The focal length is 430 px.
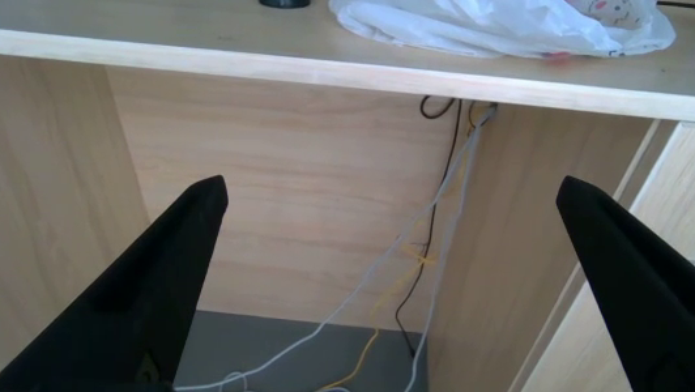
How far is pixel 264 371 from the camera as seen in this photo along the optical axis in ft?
3.58

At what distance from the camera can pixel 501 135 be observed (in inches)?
27.12

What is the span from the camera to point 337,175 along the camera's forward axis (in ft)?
3.03

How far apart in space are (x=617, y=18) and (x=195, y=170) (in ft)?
2.72

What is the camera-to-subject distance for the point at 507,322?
22.82 inches

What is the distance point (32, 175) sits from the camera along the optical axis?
0.71 m

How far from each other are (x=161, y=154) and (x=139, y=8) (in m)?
0.60

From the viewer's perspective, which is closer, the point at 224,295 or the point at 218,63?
the point at 218,63

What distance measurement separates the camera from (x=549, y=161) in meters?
0.50

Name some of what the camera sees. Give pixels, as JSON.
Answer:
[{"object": "cables", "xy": [426, 261]}]

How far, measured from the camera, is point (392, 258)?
1.04 meters

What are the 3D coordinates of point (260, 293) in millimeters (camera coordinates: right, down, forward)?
(-240, 270, 1176)

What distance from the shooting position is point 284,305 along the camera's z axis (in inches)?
46.89

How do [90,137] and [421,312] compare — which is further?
[421,312]

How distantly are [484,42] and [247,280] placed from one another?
979 mm

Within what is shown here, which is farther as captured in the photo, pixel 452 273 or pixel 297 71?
pixel 452 273

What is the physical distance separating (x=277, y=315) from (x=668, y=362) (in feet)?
3.98

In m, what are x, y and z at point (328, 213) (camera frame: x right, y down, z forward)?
(-0.045, 0.043, 0.985)
